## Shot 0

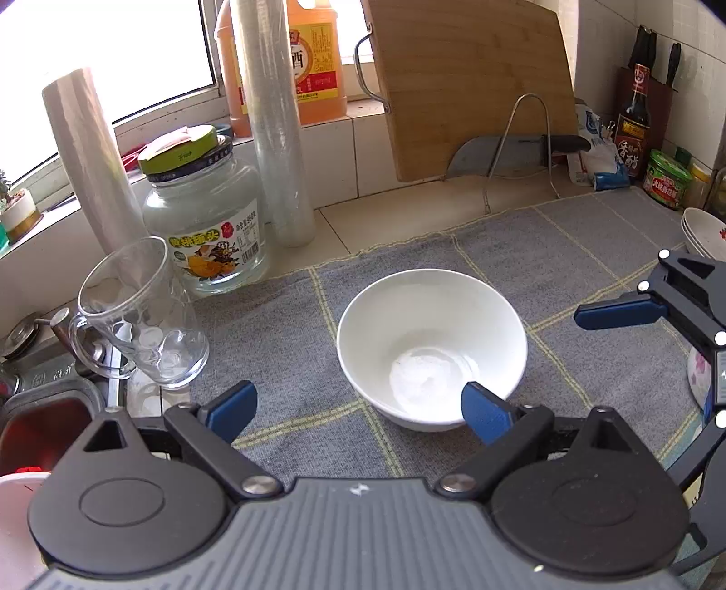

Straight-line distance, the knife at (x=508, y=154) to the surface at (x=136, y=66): 20.1 inches.
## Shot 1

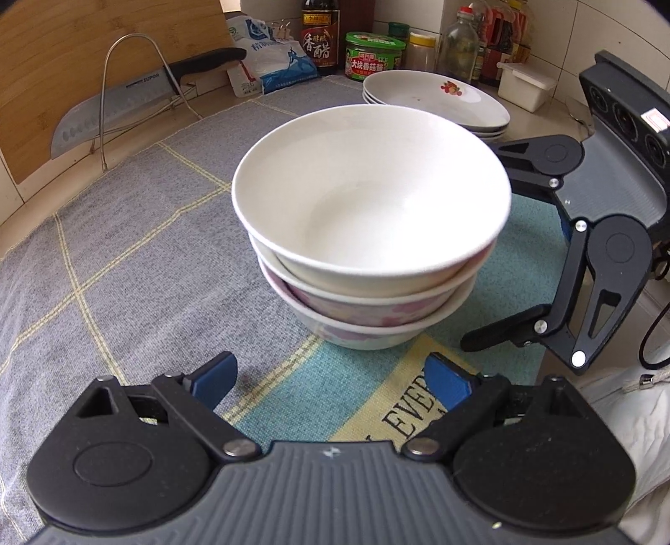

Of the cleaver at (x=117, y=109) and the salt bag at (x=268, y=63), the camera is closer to the cleaver.
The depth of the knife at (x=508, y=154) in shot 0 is 14.1 inches.
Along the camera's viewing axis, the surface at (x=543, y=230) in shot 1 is 9.3 inches out.
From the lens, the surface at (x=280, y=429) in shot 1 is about 5.5 inches away.
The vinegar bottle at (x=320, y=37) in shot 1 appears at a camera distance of 16.0 inches.
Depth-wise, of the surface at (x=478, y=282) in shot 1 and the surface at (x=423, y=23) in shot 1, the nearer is the surface at (x=478, y=282) in shot 1.
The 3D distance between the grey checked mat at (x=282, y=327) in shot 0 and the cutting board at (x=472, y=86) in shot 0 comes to 13.0 inches.
